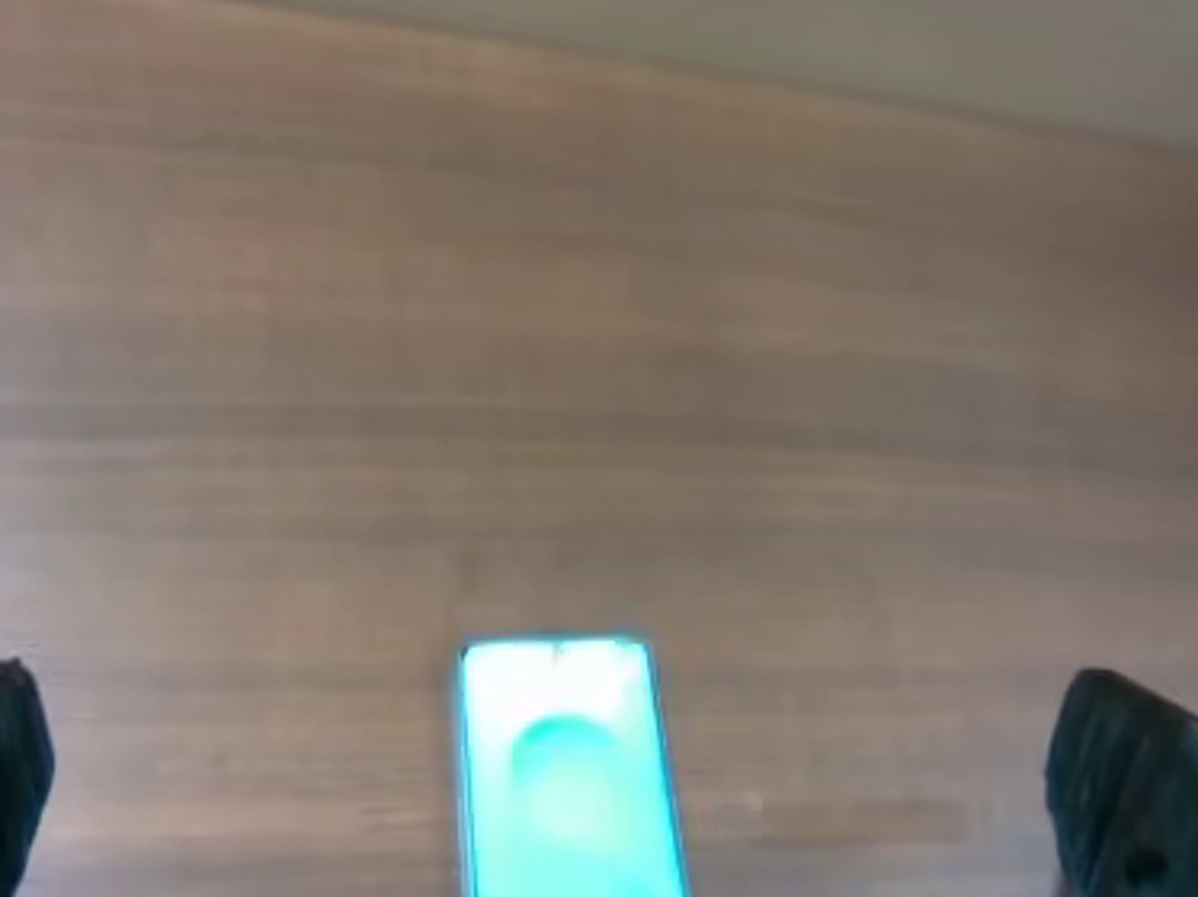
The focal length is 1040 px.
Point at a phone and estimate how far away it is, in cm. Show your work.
Location: (568, 802)
Opposite edges: (459, 786), (670, 778)
Size in the image = √((670 - 459)² + (786 - 778)²) = 211 px
Actual size ≈ 7.1 cm
Distance from the camera = focal length × actual size / size in the image = 1040 × 7.1 / 211 = 35.0 cm
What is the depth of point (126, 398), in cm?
38.2
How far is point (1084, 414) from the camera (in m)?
0.503
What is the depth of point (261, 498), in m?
0.374
